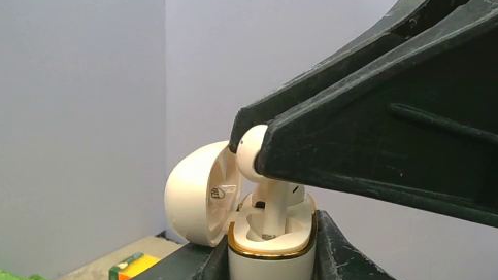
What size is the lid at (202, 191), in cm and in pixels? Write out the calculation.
Real size ≈ 2.9 cm
Endpoints: (182, 236), (226, 141)
Apparent size = √((226 − 182)² + (236 − 141)²) = 105 px
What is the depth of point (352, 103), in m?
0.10
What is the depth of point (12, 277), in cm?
58.2
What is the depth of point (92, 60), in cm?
71.1
